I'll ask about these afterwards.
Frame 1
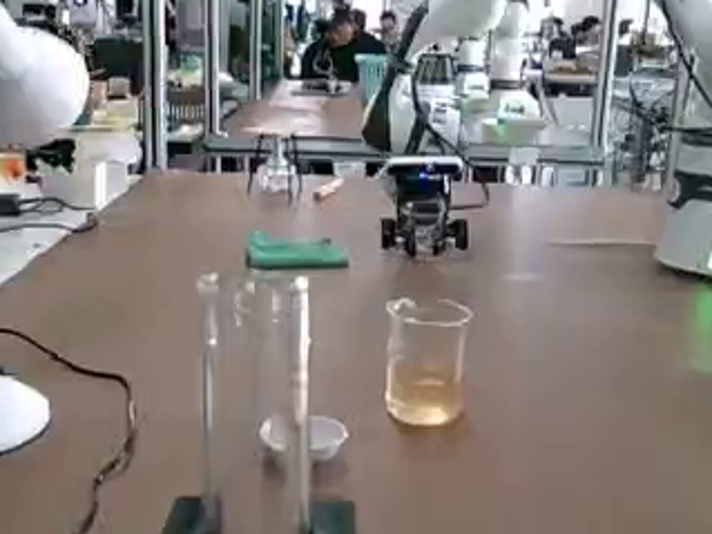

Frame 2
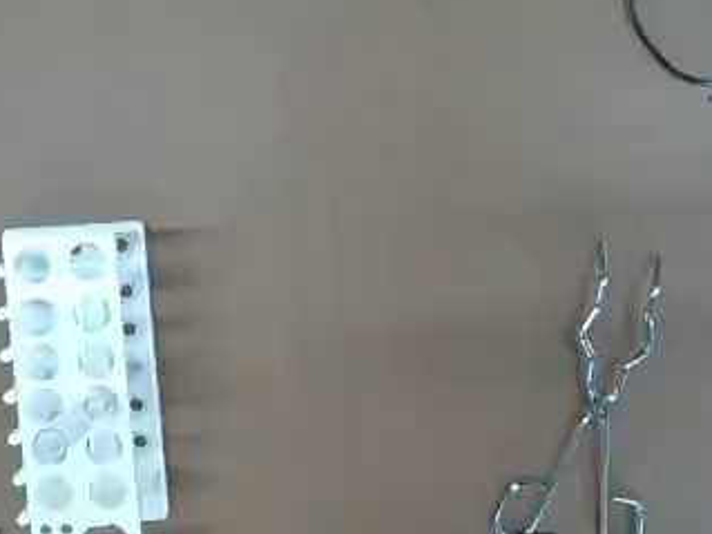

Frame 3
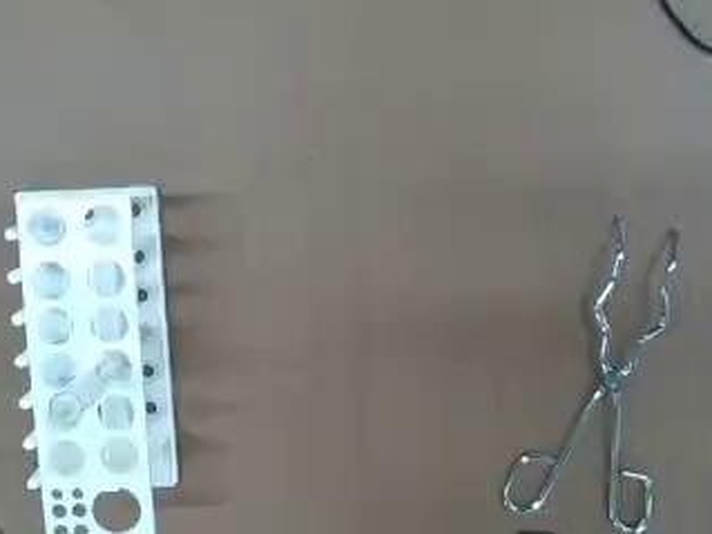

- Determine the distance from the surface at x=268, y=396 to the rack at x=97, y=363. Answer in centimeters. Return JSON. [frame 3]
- {"estimate_cm": 14.7}
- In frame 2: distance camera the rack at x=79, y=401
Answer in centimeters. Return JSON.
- {"estimate_cm": 53.0}
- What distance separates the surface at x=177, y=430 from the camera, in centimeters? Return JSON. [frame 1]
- {"estimate_cm": 75.1}
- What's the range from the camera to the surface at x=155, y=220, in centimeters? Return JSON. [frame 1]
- {"estimate_cm": 151.6}
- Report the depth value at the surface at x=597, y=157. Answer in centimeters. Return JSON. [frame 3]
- {"estimate_cm": 61.8}
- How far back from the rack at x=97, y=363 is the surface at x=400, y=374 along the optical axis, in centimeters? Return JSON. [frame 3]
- {"estimate_cm": 10.8}
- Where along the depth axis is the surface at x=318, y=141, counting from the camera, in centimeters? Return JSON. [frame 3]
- {"estimate_cm": 60.7}
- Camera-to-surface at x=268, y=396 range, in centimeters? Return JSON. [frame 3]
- {"estimate_cm": 63.3}
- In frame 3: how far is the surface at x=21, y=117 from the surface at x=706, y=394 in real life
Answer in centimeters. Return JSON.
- {"estimate_cm": 53.3}
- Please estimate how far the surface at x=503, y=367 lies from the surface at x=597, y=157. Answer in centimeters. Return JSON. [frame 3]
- {"estimate_cm": 16.4}
